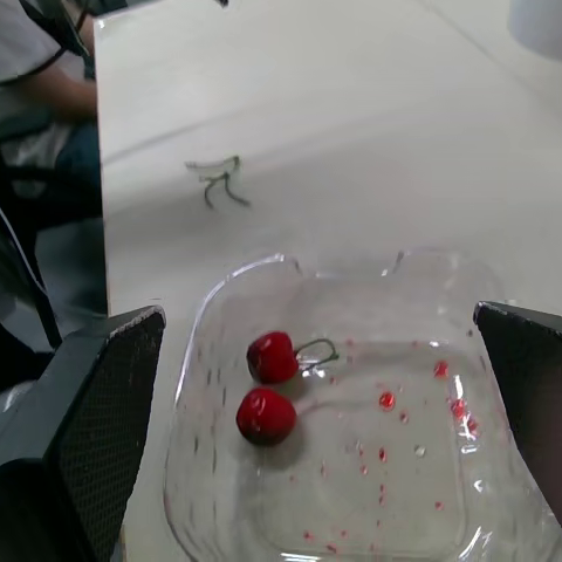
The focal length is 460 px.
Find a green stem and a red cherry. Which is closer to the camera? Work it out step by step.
Green stem: at (322, 340), depth ≈ 28.9 cm
Red cherry: at (265, 418), depth ≈ 24.6 cm
Depths: 24.6 < 28.9
Closer to the camera: red cherry
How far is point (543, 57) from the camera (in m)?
0.424
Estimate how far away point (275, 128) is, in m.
0.434
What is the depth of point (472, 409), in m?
0.251
